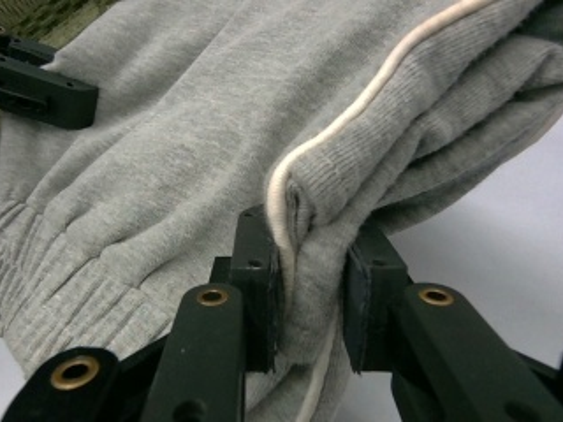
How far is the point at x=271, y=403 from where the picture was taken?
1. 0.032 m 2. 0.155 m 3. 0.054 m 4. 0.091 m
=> 4
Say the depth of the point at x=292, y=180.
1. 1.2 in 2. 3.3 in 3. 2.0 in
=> 2
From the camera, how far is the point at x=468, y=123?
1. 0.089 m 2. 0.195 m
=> 1
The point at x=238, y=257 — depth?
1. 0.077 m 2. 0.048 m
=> 1
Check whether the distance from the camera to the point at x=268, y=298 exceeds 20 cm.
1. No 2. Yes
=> 1
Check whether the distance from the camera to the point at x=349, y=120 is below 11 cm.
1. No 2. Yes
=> 2
